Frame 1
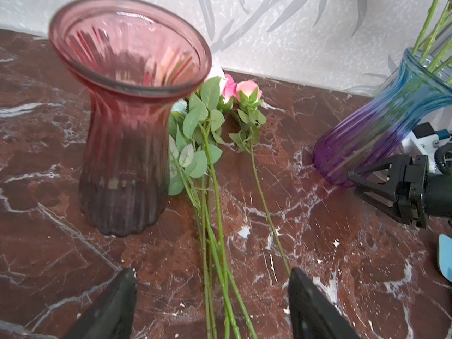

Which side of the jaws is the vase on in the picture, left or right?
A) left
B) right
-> A) left
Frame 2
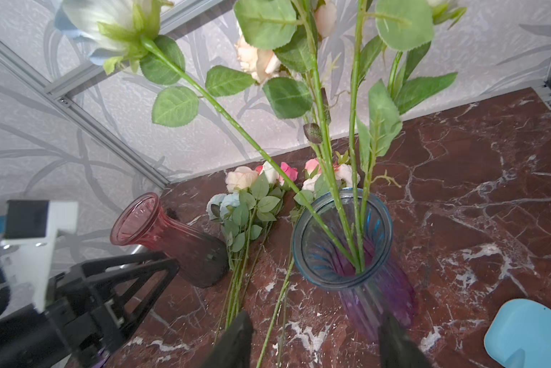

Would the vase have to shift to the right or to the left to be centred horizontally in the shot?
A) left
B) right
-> A) left
